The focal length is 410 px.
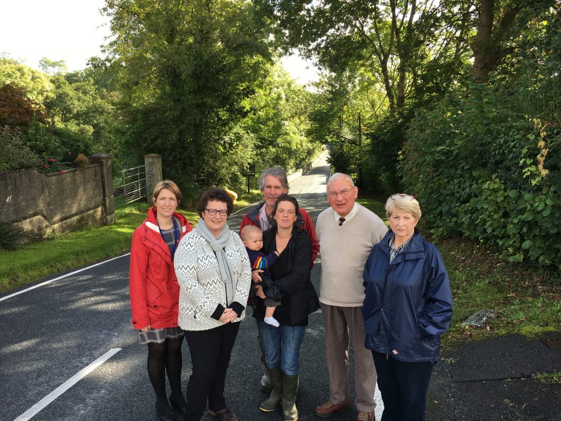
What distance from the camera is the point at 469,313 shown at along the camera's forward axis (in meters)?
5.80

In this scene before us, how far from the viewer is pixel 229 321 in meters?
3.31

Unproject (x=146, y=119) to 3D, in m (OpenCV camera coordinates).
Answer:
(-6.73, -4.55, 20.75)

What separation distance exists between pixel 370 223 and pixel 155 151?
1908 cm

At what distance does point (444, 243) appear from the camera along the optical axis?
9.37 m

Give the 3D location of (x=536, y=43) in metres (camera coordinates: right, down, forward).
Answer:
(4.33, -2.83, 6.98)

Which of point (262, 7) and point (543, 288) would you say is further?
point (262, 7)

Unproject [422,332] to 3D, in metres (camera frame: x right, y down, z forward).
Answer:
(0.98, 0.84, 2.85)

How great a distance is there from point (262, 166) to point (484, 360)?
3084 cm

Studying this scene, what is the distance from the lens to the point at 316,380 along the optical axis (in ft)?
13.9

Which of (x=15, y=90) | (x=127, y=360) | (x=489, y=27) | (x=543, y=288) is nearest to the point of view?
(x=127, y=360)

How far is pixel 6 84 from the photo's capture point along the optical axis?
58.9 ft

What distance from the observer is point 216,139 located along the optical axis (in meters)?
22.6

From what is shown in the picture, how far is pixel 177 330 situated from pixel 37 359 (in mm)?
2277

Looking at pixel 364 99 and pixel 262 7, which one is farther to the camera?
pixel 364 99

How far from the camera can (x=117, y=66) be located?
24406 millimetres

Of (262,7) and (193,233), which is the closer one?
(193,233)

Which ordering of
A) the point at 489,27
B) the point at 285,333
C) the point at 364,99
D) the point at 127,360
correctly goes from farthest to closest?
the point at 364,99
the point at 489,27
the point at 127,360
the point at 285,333

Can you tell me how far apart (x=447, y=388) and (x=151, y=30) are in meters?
22.1

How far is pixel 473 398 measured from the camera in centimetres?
376

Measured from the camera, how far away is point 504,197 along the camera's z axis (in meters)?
6.79

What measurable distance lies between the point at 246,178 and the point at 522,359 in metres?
27.2

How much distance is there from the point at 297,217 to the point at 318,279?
13.9 feet
